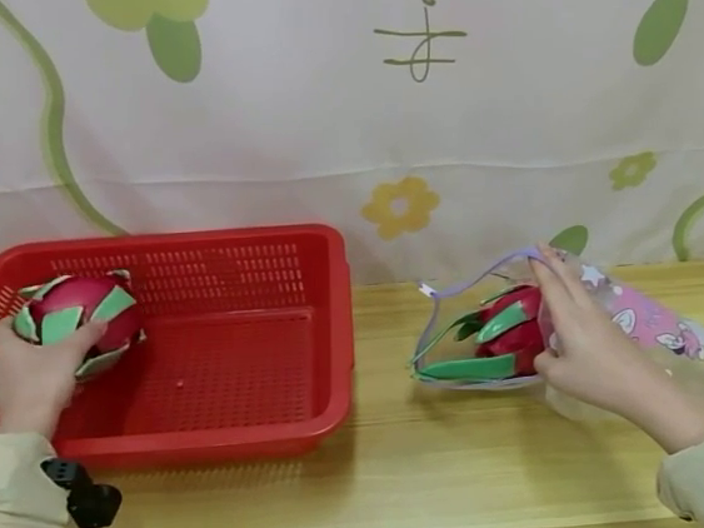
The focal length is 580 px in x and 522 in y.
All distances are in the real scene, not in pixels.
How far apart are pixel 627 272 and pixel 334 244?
347 mm

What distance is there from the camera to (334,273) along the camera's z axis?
1.771 ft

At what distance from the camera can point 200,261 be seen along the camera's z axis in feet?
2.100

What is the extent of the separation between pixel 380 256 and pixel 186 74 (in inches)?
10.83

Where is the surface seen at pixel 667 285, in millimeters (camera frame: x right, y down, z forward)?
(353, 26, 632)

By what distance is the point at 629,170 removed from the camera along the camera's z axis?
0.585 metres

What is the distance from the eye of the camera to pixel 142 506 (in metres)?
0.480

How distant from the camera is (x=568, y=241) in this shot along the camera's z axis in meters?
0.644

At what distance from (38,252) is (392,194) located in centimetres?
35.5

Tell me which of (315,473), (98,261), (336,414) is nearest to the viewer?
(336,414)

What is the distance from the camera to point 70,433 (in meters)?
0.549

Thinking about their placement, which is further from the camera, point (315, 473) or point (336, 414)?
point (315, 473)

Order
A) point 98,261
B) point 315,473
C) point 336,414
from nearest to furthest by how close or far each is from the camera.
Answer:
point 336,414 < point 315,473 < point 98,261

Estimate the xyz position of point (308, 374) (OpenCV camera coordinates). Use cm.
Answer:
(-4.3, 12.3, 57.4)

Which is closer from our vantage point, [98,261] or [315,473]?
[315,473]

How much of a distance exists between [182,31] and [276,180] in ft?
0.519

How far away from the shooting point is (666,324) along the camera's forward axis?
0.493 metres

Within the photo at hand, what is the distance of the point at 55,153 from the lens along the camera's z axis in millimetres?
549

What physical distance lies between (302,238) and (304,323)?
0.104 metres

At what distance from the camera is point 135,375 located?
0.593m

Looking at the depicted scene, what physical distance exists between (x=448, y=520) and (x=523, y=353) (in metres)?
0.166

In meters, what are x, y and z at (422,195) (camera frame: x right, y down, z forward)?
(0.072, -0.076, 0.594)
